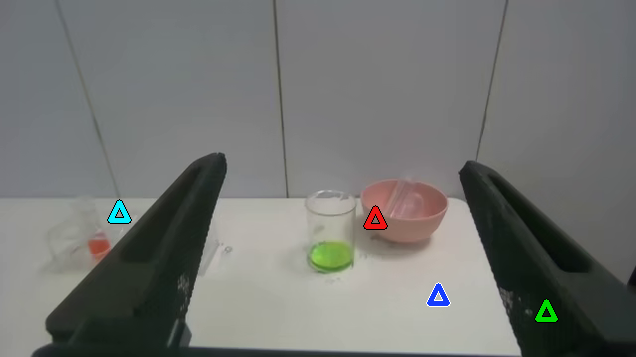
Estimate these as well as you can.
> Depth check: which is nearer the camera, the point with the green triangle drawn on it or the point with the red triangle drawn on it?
point with the green triangle drawn on it
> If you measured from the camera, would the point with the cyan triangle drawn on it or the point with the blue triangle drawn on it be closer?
point with the blue triangle drawn on it
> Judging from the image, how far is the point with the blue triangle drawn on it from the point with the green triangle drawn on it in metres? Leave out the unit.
0.419
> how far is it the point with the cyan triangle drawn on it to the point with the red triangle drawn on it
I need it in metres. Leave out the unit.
0.539
